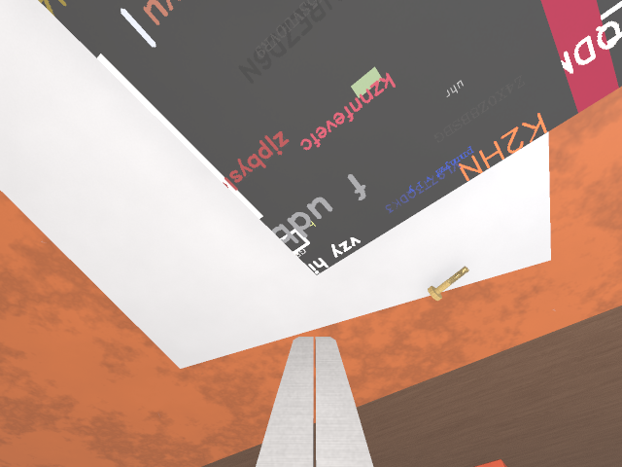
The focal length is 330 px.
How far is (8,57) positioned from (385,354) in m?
0.27

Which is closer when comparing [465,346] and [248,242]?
[248,242]

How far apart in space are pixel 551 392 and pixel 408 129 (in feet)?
6.26

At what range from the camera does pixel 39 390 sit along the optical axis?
10.51 inches

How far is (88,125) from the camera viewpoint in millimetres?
154

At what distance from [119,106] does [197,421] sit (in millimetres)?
270

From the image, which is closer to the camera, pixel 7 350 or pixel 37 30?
pixel 37 30

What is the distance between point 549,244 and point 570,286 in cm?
4.4

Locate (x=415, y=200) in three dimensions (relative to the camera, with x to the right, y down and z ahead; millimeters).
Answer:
(46, -14, 143)

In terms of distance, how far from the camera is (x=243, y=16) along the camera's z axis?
106 millimetres

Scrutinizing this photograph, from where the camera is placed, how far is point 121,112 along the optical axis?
152 millimetres

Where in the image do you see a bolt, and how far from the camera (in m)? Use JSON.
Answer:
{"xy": [446, 283], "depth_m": 0.202}

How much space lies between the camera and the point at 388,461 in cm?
184.4

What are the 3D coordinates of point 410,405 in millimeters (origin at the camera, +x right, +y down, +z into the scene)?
(471, 810, 1545)

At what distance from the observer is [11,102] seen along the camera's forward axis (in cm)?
14.9

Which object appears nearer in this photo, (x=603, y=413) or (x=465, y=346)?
(x=465, y=346)

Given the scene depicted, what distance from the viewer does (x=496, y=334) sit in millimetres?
238

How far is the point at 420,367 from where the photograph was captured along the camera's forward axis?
0.26 m
